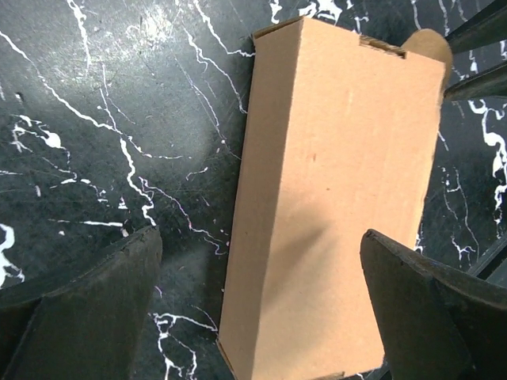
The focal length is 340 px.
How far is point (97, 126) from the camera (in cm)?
15.7
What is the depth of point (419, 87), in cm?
17.3
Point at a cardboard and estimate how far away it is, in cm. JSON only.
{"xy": [342, 124], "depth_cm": 15.6}
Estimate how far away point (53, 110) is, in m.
0.15
